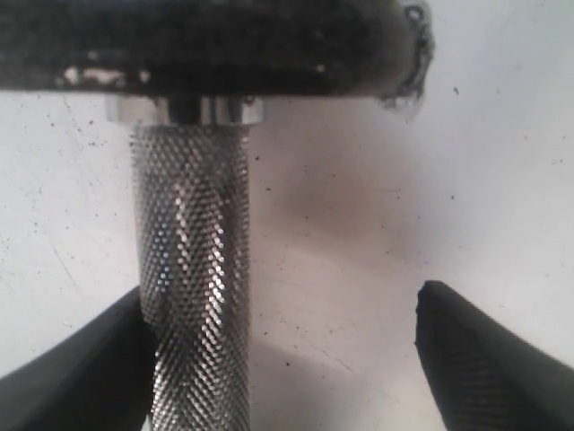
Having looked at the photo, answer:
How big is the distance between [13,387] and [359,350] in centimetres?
11.3

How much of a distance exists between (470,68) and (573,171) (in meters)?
0.05

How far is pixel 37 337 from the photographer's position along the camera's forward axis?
155mm

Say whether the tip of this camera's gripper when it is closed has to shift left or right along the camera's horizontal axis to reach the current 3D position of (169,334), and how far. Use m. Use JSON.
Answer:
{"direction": "left", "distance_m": 0.026}

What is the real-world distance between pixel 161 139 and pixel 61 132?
78mm

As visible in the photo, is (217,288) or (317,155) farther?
(317,155)

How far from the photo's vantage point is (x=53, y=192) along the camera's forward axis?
0.15 m

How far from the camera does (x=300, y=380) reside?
160 millimetres

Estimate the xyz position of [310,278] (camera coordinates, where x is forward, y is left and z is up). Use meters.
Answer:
(0.151, -0.009, -0.029)

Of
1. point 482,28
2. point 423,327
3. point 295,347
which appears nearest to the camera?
point 423,327

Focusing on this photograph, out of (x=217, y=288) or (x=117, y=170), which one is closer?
(x=217, y=288)

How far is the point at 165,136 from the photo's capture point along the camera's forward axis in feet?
0.28

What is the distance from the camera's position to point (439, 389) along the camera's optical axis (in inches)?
4.14

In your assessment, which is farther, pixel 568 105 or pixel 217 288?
pixel 568 105

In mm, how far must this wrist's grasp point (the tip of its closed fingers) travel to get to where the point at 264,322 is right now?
39

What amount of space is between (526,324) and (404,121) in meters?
0.08

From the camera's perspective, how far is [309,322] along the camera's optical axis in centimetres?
15.5

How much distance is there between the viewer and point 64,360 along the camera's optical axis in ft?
0.26

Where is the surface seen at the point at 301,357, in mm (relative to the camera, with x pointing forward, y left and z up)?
(158, -6, -58)

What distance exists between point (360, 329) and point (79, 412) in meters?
0.10

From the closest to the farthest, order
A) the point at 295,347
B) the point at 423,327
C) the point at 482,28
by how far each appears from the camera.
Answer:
the point at 423,327 < the point at 482,28 < the point at 295,347

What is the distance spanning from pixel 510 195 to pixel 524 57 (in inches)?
1.69

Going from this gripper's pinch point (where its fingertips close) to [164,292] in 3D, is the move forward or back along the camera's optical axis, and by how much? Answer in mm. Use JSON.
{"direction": "back", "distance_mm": 27}

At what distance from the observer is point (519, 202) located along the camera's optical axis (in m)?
0.14

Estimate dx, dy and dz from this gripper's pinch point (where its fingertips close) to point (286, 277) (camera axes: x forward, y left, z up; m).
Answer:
(0.032, 0.001, 0.004)

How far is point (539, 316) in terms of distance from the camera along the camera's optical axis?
0.497 ft

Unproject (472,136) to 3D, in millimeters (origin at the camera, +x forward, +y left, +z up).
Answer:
(141, -59, 19)
